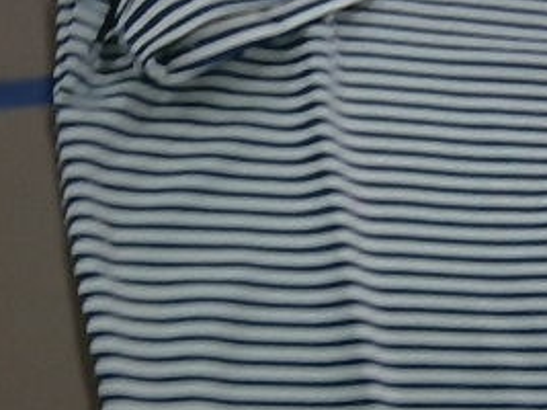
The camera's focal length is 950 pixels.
What depth does the camera see pixel <398, 50> at, in metres? Answer: 0.336m
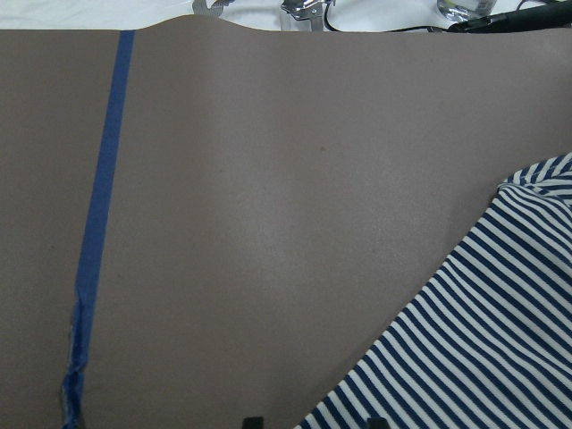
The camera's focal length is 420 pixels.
What depth does the camera see pixel <498, 141> at, in metres? Answer: 0.263m
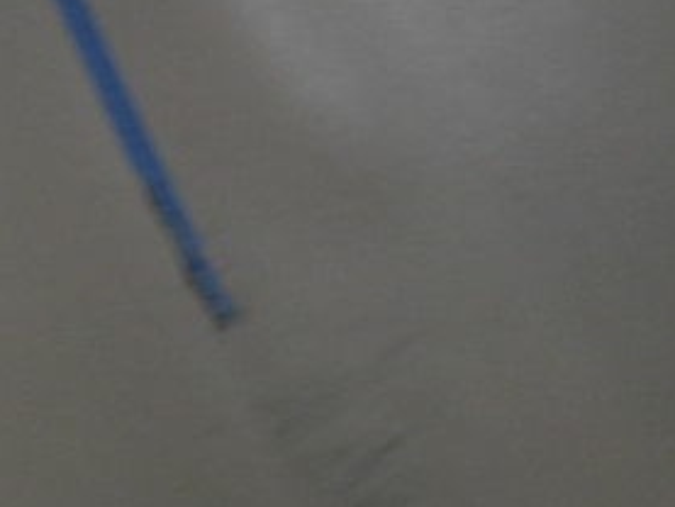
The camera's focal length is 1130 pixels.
What depth does the camera see pixel <634, 230> at, in metres? Answer: 0.368m
